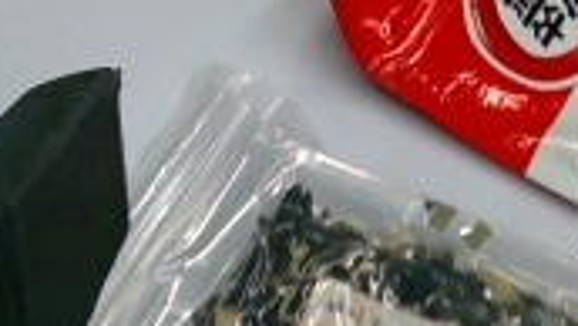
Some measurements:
Q: Estimate how far from the lens the surface at (166, 62) is. Roughly is fine. Tell me briefly.
A: In this image, the depth of the surface at (166, 62) is roughly 260 mm.
Q: Estimate how far from the lens the surface at (411, 142) is. Roughly is fine. Tell me briefly.
A: In this image, the depth of the surface at (411, 142) is roughly 249 mm.
Q: Estimate how far from the lens the surface at (314, 226) is. Roughly is fine. Tell me briefly.
A: In this image, the depth of the surface at (314, 226) is roughly 218 mm.
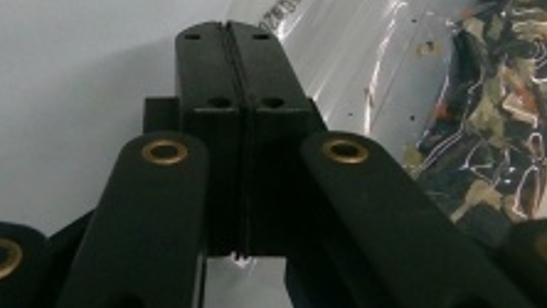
Q: Estimate how far from the lens the surface at (464, 23) is. Roughly is fine. Tell me briefly.
A: In this image, the depth of the surface at (464, 23) is roughly 131 mm.
Q: Estimate how far from the lens the surface at (434, 57) is. Roughly is fine. Tell me briefly.
A: In this image, the depth of the surface at (434, 57) is roughly 124 mm.
Q: Estimate how far from the lens the surface at (45, 25) is. Roughly is fine. Tell me briefly.
A: In this image, the depth of the surface at (45, 25) is roughly 95 mm.
